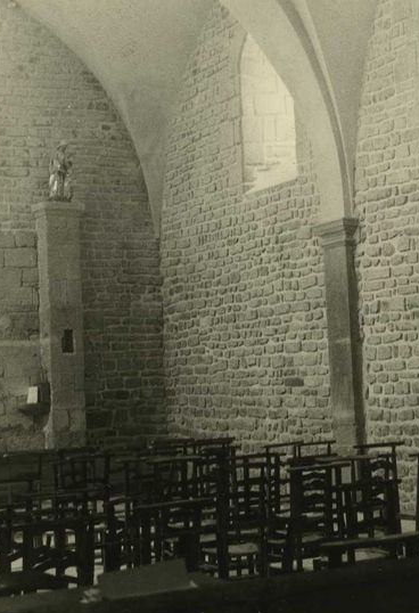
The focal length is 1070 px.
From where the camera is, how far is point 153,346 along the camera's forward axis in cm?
1424

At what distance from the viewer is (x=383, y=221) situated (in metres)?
9.98

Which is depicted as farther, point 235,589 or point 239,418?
point 239,418

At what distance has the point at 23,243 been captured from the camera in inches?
528

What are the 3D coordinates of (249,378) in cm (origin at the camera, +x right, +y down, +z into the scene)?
(46, 83, 1223)

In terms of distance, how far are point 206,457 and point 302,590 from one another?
4.73 m

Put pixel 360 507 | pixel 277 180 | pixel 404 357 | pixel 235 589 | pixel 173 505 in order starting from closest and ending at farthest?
pixel 235 589
pixel 173 505
pixel 360 507
pixel 404 357
pixel 277 180

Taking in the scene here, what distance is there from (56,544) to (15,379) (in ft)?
27.0

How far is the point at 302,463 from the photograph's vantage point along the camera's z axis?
6875 millimetres

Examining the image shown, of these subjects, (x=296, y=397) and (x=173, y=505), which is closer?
(x=173, y=505)

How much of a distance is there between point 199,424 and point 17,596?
9.91 metres

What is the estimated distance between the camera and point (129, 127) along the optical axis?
14154mm

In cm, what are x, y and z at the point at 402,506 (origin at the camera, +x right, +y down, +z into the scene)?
(175, 181, 971)

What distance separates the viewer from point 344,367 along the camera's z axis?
1037cm

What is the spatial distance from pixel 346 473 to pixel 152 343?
463 cm

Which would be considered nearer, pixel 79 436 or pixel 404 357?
pixel 404 357

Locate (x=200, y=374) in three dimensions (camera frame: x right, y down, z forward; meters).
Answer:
(-0.11, 0.85, 13.34)

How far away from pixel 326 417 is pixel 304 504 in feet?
16.5

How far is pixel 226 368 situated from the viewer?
41.8 ft

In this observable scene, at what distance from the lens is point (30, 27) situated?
44.9 ft

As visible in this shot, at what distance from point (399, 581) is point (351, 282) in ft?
23.0

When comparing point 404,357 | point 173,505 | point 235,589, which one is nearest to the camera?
point 235,589

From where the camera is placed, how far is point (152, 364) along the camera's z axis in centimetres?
1420
